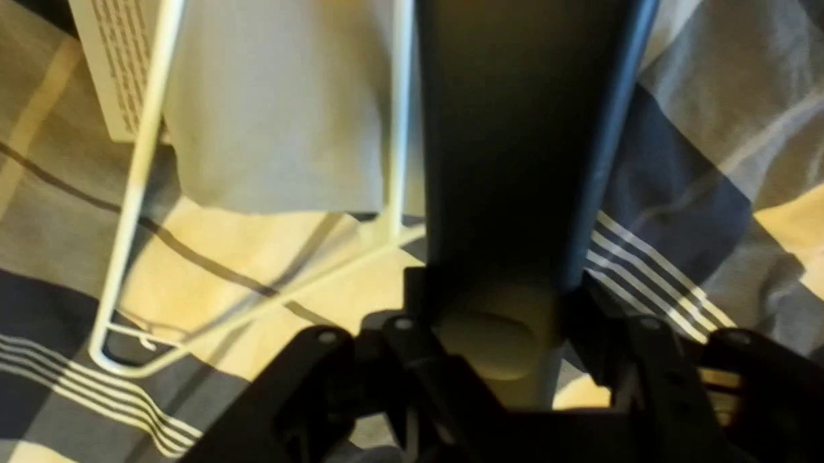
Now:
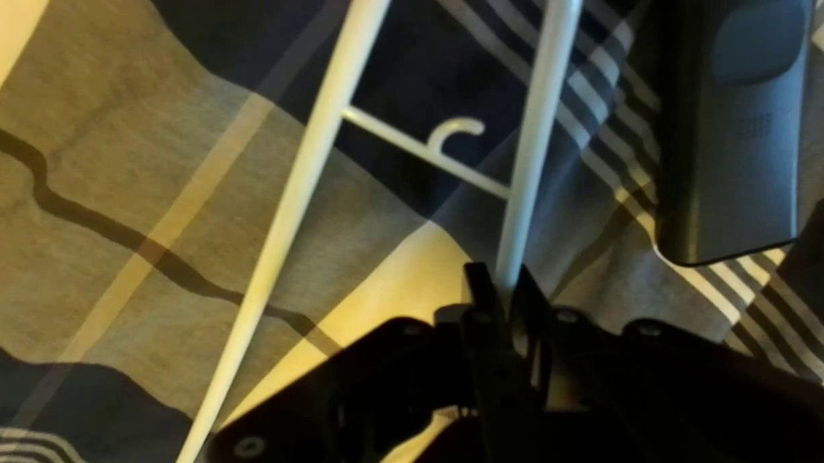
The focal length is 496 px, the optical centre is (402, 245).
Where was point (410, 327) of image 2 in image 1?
on the gripper
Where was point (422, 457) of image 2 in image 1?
on the gripper
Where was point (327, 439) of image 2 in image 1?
on the gripper
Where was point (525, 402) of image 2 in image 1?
on the gripper
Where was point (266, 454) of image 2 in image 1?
on the gripper
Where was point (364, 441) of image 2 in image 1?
on the gripper
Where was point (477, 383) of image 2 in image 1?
on the gripper
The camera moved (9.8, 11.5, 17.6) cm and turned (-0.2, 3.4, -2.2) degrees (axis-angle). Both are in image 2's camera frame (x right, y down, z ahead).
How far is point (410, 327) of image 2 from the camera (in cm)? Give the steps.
Match in image 1: it moves with the camera, so can't triangulate
Depth ≈ 12.0 cm
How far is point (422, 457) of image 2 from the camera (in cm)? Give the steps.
Match in image 1: it moves with the camera, so can't triangulate
Depth ≈ 8.6 cm
